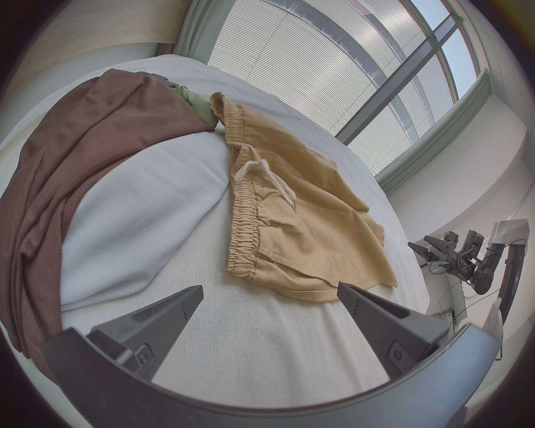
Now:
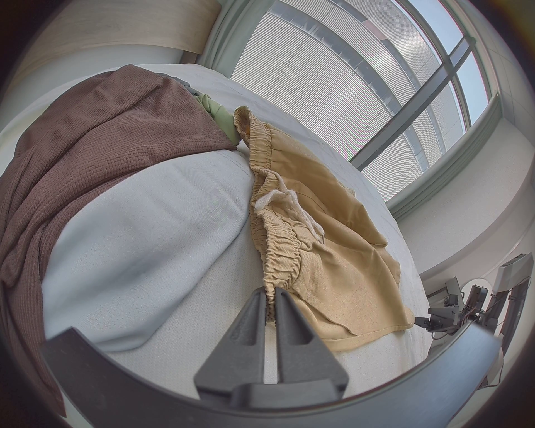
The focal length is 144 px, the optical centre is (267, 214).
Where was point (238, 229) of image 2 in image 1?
[220, 193]
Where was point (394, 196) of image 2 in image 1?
[386, 167]
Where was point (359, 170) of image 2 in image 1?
[345, 142]
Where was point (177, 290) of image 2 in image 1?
[171, 240]
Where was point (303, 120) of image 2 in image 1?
[286, 98]
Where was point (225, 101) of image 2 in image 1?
[203, 87]
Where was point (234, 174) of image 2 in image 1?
[213, 150]
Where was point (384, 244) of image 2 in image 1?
[366, 209]
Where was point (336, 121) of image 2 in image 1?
[319, 96]
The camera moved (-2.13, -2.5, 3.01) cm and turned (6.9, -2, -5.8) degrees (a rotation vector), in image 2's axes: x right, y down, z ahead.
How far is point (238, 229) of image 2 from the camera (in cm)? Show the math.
In image 1: (220, 193)
Lens distortion: small
Corrected for the turn = (220, 193) rotated by (-6.9, 2, 5.8) degrees = (227, 206)
Parallax in y = 206 - 229 = -23 px
Pixels from centre = 206 - 214 = -8 px
Depth = (focal length * move down - pixels from centre * move ahead) / parallax = (144 * (-2.5) - (-8) * 3.01) / (-23) = (-360 - (-24.08)) / (-23) = -335.92 / (-23) = 14.6 cm
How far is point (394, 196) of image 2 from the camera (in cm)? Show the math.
In image 1: (386, 167)
Lens distortion: too large to triangulate
Estimated depth: about 136.0 cm
